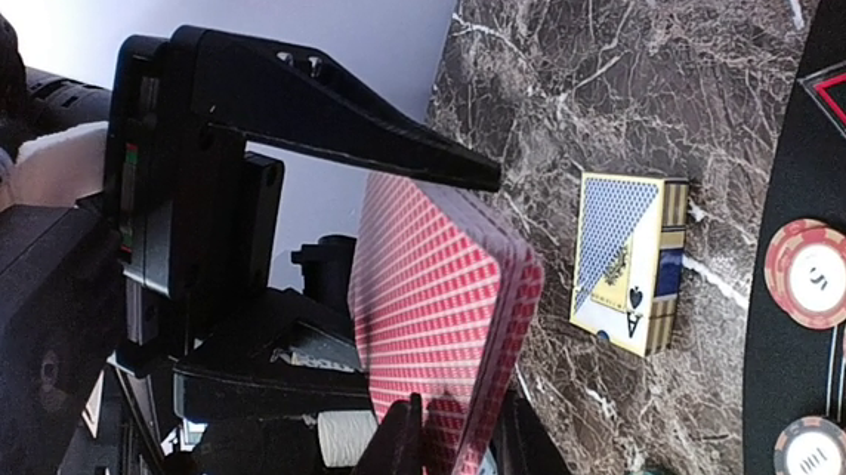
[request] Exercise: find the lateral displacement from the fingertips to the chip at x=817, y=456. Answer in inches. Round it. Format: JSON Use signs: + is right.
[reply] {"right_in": 5}
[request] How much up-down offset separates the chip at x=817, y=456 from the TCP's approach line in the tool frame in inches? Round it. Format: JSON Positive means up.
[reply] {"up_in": -3}
